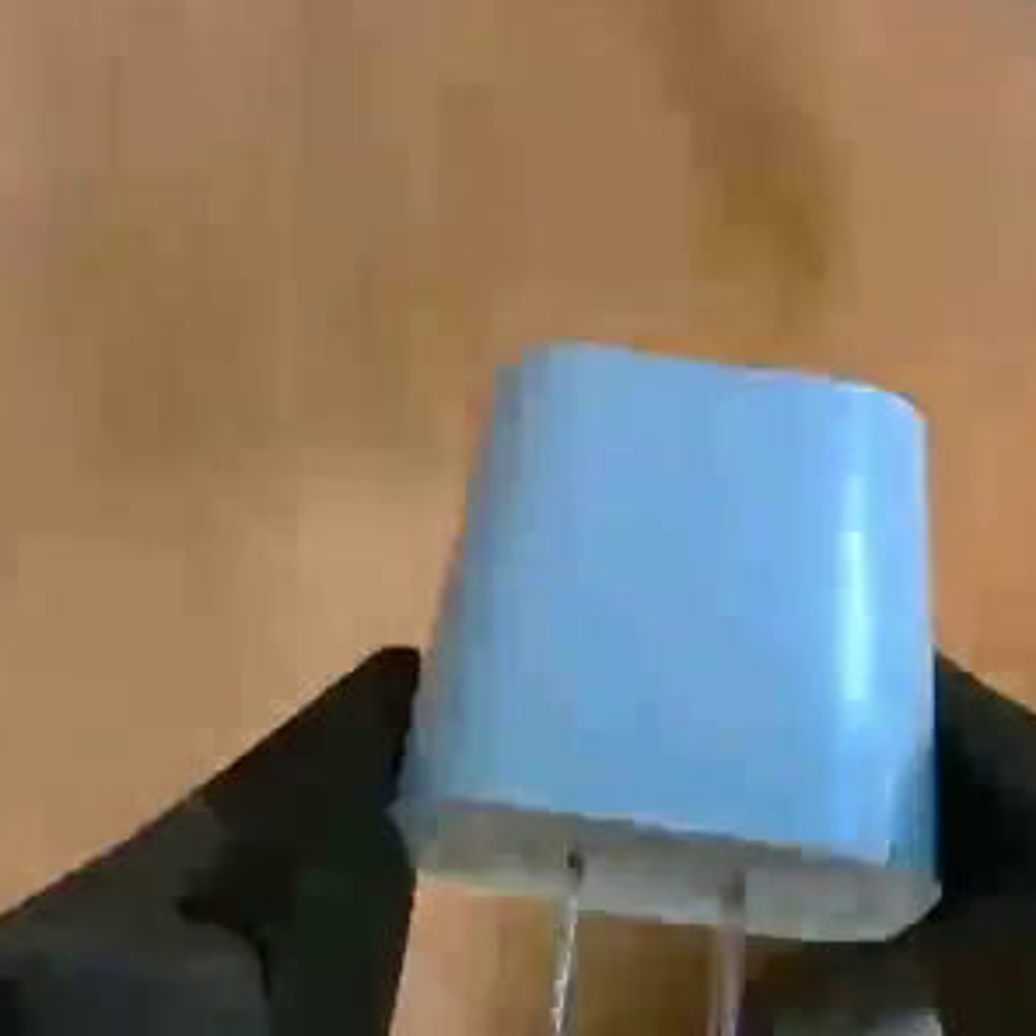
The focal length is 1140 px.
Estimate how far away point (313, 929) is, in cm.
6.6
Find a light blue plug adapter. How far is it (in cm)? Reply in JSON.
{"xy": [677, 659], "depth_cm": 8.0}
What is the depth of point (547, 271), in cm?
14.4
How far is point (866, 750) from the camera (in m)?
0.079
